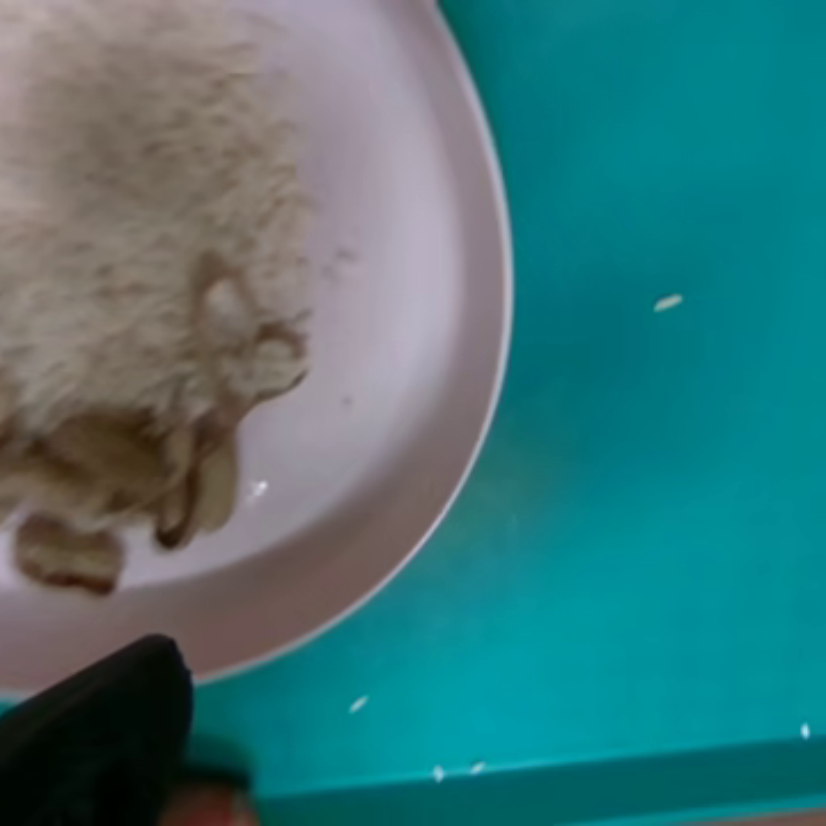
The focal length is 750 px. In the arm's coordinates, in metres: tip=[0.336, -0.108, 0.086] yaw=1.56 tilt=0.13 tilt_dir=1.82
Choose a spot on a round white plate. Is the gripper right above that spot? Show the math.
Round white plate: at (361, 446)
Spot straight below the gripper: (475, 443)
Error right in the picture ≈ -0.025 m
Error up in the picture ≈ -0.006 m
Picture right, in the arm's axes = (cos(yaw), sin(yaw)) = (cos(1.56), sin(1.56)) = (0.011, 1.000)
Picture up, in the arm's axes = (-sin(yaw), cos(yaw)) = (-1.000, 0.011)
Move = error right * picture right + error up * picture up = -0.025 * (0.011, 1.000) + (-0.006) * (-1.000, 0.011) = (0.006, -0.025) m
Target = tip + move = (0.336, -0.108) + (0.006, -0.025) = (0.342, -0.133) m
Length of the move = sqrt(0.006^2 + (-0.025)^2) = 0.026 m
Lined up (within 0.02 m)? 0.026 >= 0.02, so no
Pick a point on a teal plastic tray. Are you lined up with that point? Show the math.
Teal plastic tray: at (820, 164)
Spot straight below the gripper: (475, 443)
Error right in the picture ≈ 0.074 m
Error up in the picture ≈ 0.055 m
Picture right, in the arm's axes = (cos(yaw), sin(yaw)) = (cos(1.56), sin(1.56)) = (0.011, 1.000)
Picture up, in the arm's axes = (-sin(yaw), cos(yaw)) = (-1.000, 0.011)
Move = error right * picture right + error up * picture up = 0.074 * (0.011, 1.000) + 0.055 * (-1.000, 0.011) = (-0.054, 0.075) m
Target = tip + move = (0.336, -0.108) + (-0.054, 0.075) = (0.282, -0.033) m
Length of the move = sqrt((-0.054)^2 + 0.075^2) = 0.092 m
Lined up (within 0.02 m)? 0.092 >= 0.02, so no
